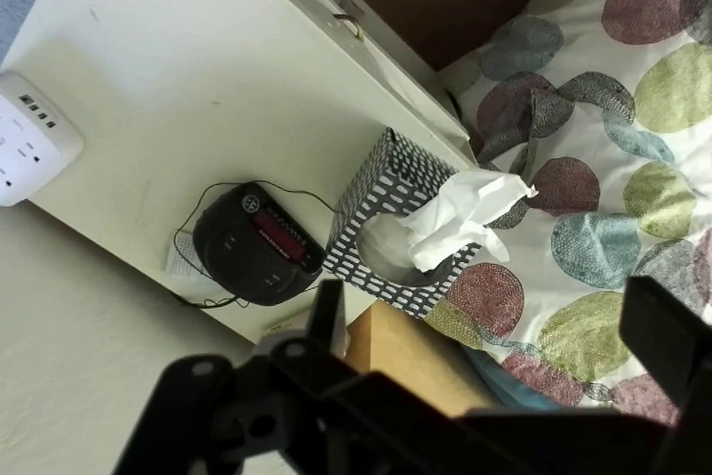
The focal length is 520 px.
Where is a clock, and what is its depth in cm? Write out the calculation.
Location: (252, 250)
Opposite edges: (209, 205), (298, 294)
Span in the image = sqrt((298 - 209)^2 + (294 - 205)^2) = 126 px
Actual span ≈ 13.6 cm
Depth = focal length * actual span / span in the image = 520 * 13.6 / 126 = 56.1 cm
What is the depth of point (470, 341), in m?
0.724
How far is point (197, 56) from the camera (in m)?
0.502
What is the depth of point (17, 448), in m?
0.461
